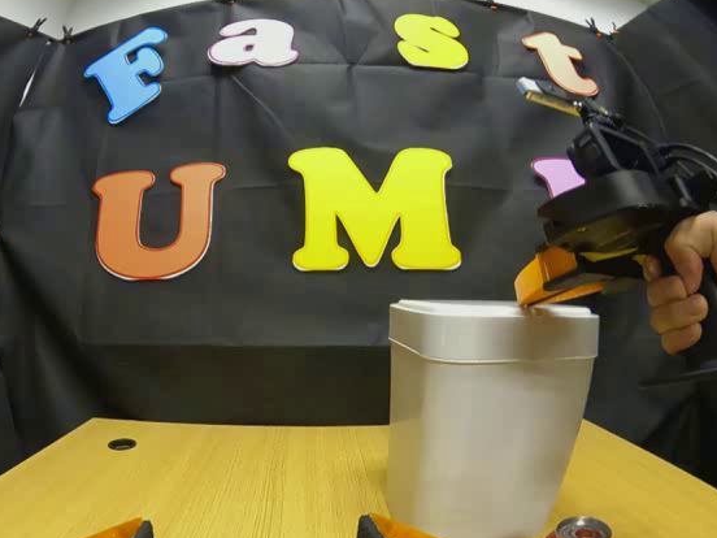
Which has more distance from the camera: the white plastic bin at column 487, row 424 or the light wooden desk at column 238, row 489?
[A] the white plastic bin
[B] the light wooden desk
[B]
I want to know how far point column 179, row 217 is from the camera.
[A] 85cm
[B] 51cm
[A]
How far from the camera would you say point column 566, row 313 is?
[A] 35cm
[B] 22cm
[A]
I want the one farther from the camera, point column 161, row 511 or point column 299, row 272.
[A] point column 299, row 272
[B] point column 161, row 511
[A]
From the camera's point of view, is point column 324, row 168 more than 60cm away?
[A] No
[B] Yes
[B]
